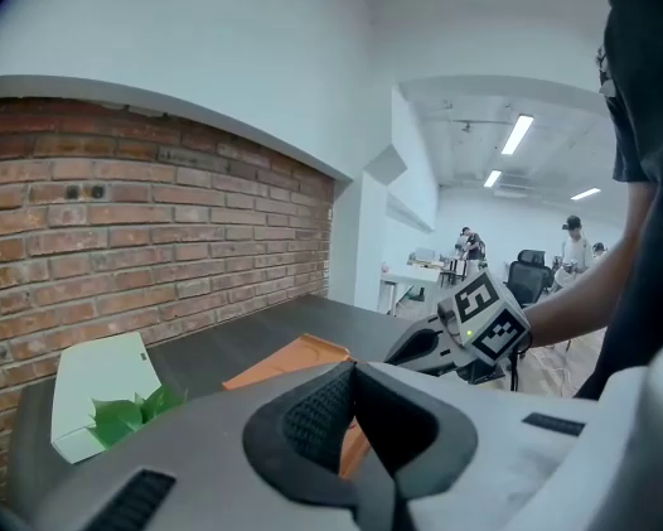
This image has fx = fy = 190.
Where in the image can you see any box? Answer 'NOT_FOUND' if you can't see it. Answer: 281,365
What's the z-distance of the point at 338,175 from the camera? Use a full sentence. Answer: The camera is separated from the point at 338,175 by 102.4 cm.
